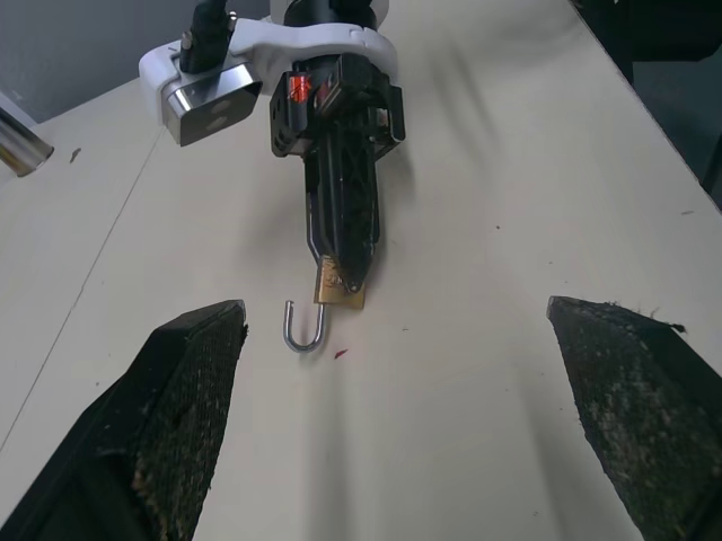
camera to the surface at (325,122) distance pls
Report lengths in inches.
7.5 in.

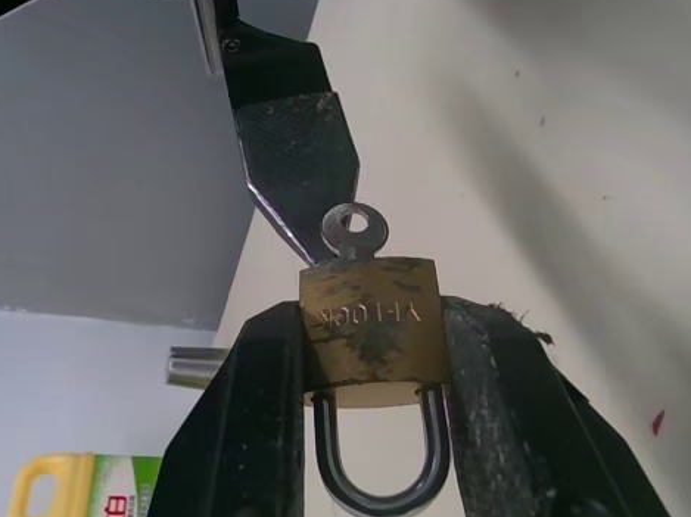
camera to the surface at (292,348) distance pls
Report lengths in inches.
3.0 in.

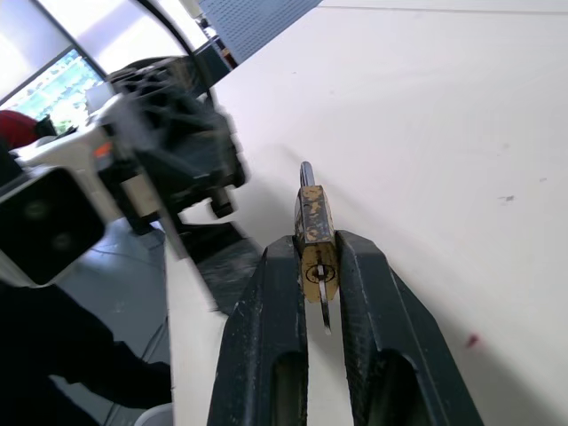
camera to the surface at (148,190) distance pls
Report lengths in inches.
5.4 in.

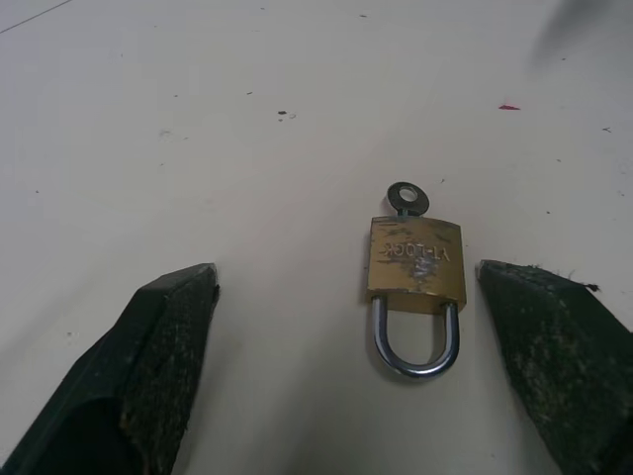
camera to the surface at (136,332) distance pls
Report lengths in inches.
2.6 in.

